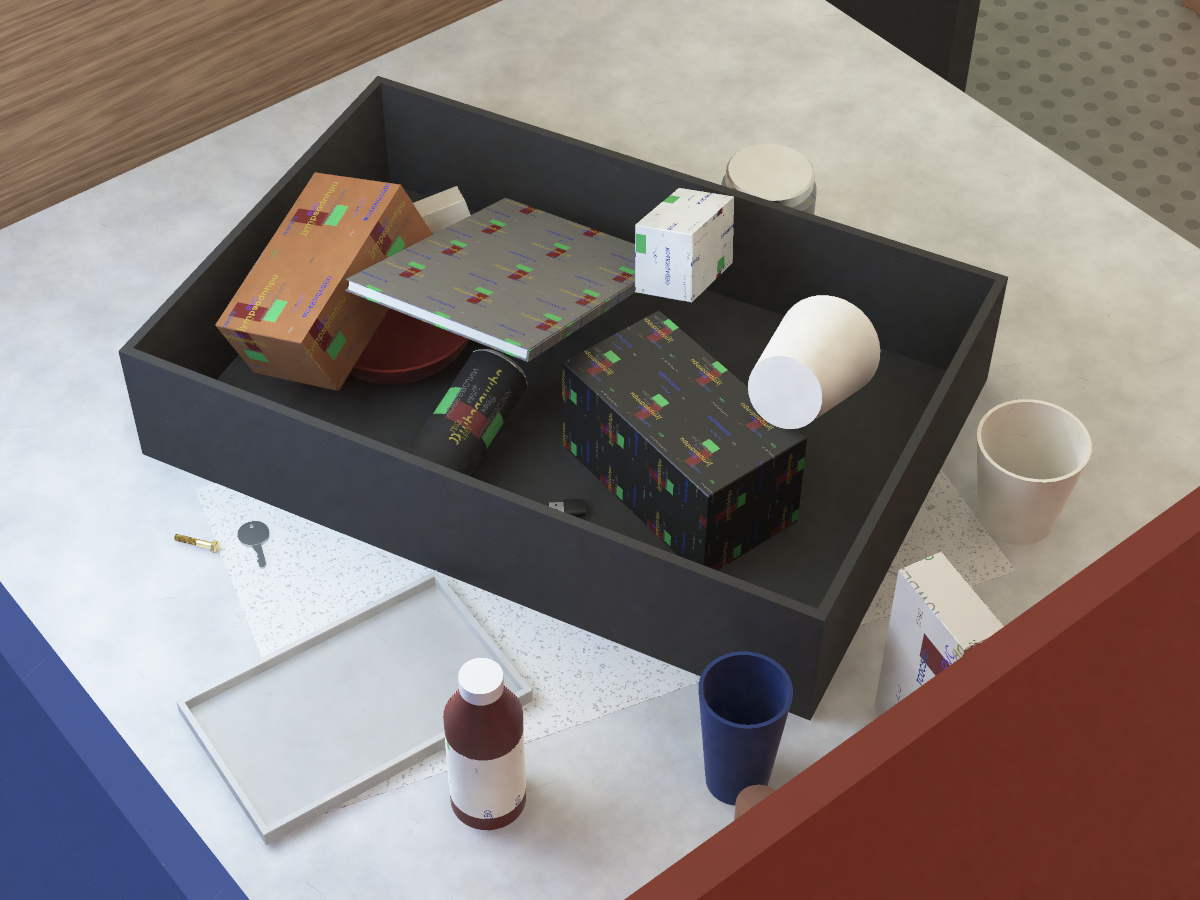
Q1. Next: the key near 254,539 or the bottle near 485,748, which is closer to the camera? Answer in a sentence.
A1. The nearer one is the bottle.

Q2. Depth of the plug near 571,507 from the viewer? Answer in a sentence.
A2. Its depth is about 164 centimetres.

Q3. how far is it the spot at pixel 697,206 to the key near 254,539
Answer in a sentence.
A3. That's roughly 46 centimetres.

